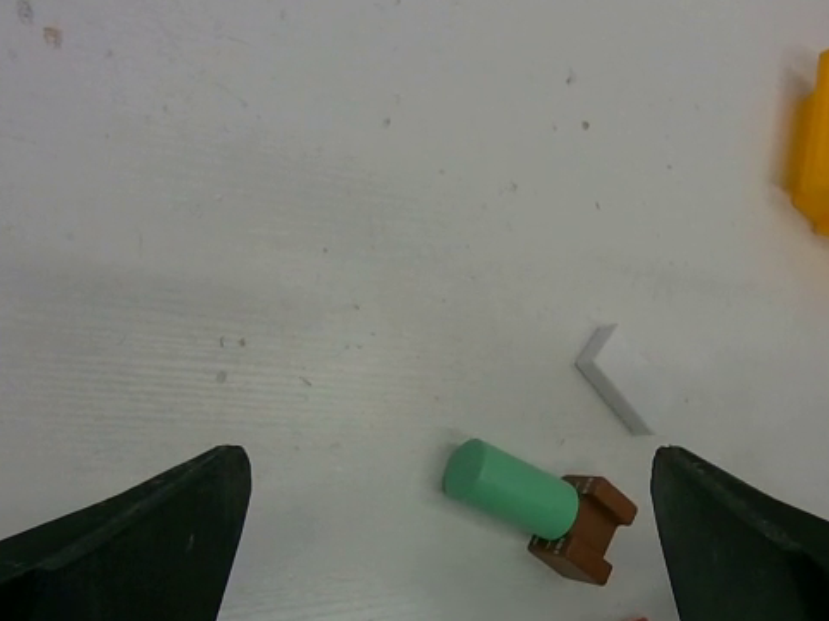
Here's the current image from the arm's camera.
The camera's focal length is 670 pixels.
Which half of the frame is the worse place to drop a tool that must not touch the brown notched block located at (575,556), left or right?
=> Right.
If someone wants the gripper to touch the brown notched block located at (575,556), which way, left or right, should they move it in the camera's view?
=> Right.
